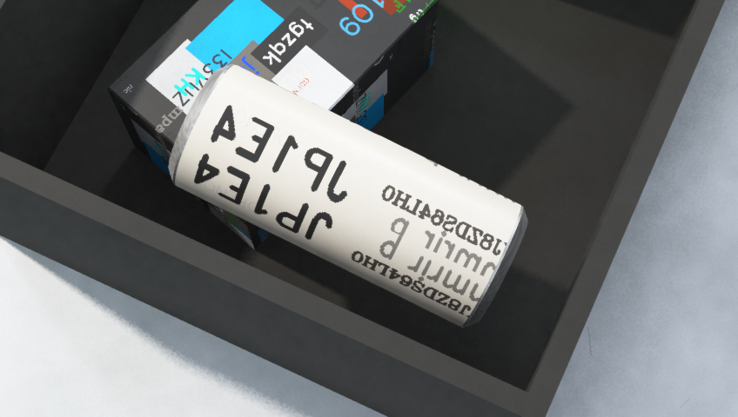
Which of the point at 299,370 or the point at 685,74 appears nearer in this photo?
the point at 685,74

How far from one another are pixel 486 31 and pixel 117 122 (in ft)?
0.59

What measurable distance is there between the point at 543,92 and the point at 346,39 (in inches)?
4.44

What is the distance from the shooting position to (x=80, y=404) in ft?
1.88

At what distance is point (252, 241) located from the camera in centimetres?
58.1

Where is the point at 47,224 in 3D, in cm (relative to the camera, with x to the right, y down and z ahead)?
(-12.9, 0.6, 52.4)

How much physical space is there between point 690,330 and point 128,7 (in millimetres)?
301

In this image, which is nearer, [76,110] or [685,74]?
[685,74]

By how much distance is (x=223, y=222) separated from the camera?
598 mm

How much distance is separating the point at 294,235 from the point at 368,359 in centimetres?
5.7

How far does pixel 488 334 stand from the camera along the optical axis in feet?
1.90

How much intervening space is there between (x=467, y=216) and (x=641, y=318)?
0.14m

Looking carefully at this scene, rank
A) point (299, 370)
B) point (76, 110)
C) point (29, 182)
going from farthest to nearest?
point (76, 110)
point (299, 370)
point (29, 182)

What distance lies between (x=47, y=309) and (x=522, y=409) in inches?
9.53

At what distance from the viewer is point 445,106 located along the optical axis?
2.021 ft

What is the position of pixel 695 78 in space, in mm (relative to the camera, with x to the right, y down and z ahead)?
(156, -62, 623)

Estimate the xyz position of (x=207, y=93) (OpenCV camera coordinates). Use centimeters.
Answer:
(-6.1, -4.3, 49.0)

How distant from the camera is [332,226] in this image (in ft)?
1.60

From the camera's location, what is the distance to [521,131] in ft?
2.01

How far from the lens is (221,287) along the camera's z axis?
18.94 inches

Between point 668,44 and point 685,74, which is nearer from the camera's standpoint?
point 685,74

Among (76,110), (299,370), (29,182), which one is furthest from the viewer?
(76,110)

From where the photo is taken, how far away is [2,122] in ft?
1.79
